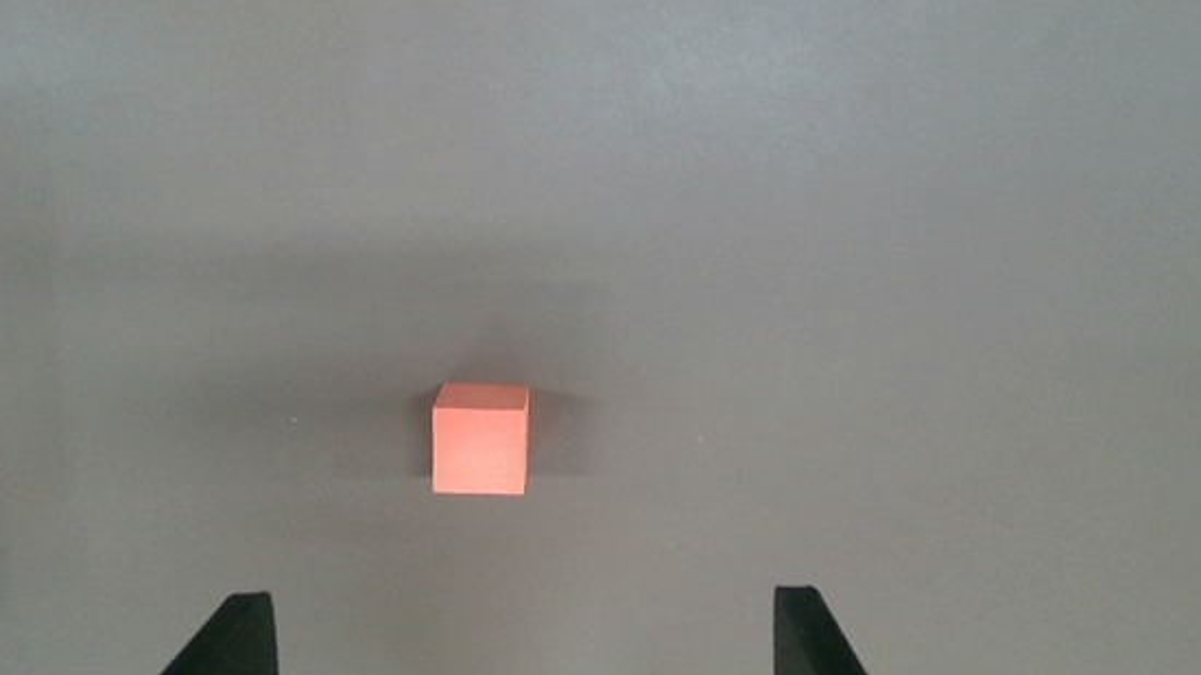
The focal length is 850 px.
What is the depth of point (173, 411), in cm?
61.7
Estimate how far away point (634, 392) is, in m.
0.620
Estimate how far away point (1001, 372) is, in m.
0.621
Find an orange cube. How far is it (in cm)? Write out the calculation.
Pixel: (477, 418)
Edge pixels: (478, 491), (482, 385)
Size in pixels = √((482 - 478)² + (491 - 385)²) = 106 px
Actual size ≈ 7.4 cm
Depth = focal length · actual size / size in pixels = 850 · 7.4 / 106 = 59.3 cm
